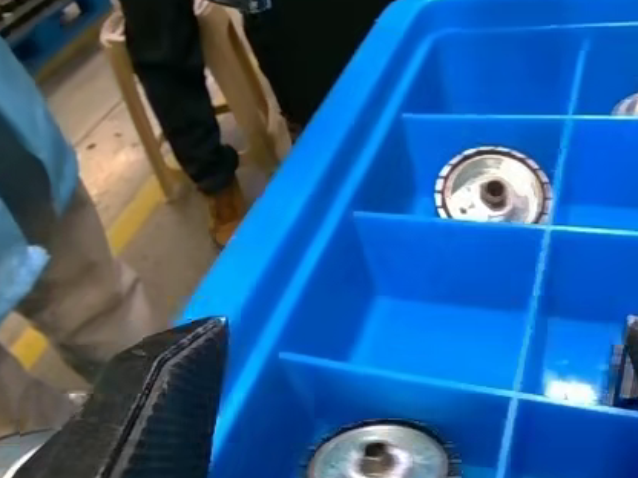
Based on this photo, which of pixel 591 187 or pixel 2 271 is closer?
pixel 591 187

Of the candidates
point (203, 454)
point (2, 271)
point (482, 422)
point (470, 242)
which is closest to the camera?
point (203, 454)

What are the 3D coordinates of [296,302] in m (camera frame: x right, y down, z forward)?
(-0.005, 0.016, 0.146)

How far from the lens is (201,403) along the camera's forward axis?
8.7 centimetres

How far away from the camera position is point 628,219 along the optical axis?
0.584 ft

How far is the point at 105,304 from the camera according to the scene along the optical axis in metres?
0.80

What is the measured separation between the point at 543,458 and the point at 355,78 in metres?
0.13

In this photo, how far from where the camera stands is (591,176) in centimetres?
18.0

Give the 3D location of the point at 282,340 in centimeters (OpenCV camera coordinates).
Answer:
(-0.8, 2.4, 14.0)

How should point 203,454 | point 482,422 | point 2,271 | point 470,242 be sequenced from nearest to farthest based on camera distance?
point 203,454
point 482,422
point 470,242
point 2,271

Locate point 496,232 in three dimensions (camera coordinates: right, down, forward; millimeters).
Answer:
(45, -2, 151)

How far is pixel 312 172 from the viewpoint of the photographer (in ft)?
0.55

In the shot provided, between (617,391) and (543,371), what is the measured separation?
0.03 meters

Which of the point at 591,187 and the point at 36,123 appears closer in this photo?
the point at 591,187

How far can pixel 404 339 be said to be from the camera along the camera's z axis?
0.17 m

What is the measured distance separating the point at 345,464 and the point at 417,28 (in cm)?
15.5

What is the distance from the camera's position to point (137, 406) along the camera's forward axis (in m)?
0.07

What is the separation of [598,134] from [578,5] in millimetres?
50

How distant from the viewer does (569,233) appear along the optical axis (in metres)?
0.14

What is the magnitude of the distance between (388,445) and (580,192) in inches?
4.19

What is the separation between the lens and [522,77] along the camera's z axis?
0.21 meters

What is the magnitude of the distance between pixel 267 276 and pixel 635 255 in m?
0.09

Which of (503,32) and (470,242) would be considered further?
(503,32)
